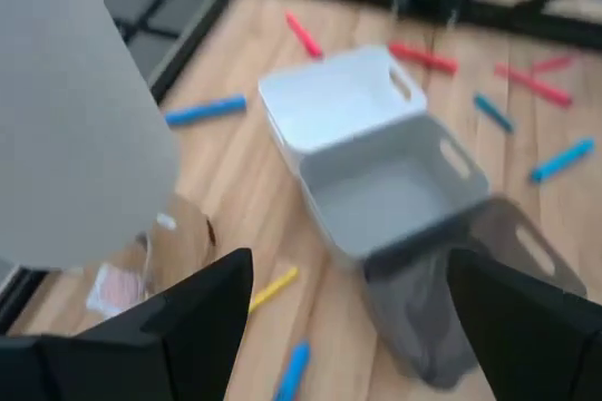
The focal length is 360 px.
> Estimate depth: the yellow marker. Use centimeters.
42.2
> sideways + vertical offset from gripper axis to the yellow marker
Use centimeters. Positive means left and up.
5.3, -17.2
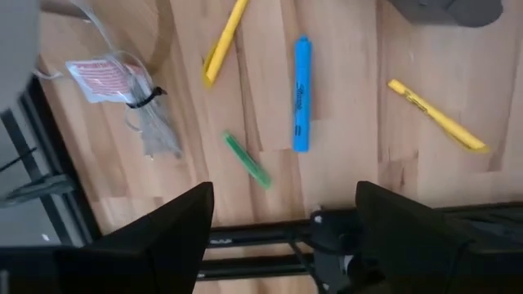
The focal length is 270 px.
> Estimate depth: the blue marker at column 304, row 45. Use centimeters.
26.8
> sideways + vertical offset from gripper axis to the blue marker at column 304, row 45
Use centimeters. Use signs: + is left and up.
-3.0, 6.3
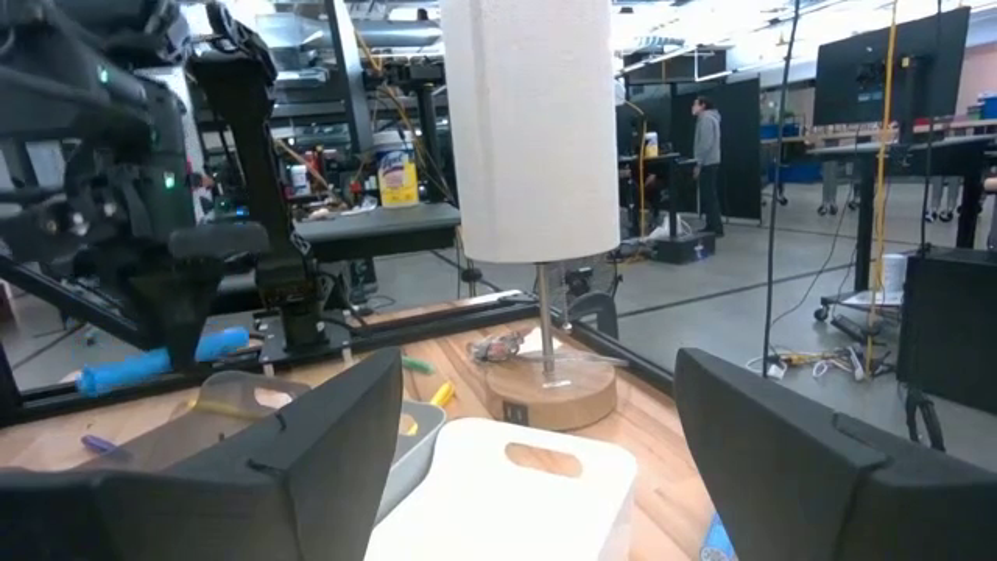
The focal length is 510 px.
> Estimate depth: the paper-towel roll at column 531, row 84. Use centimeters.
39.4
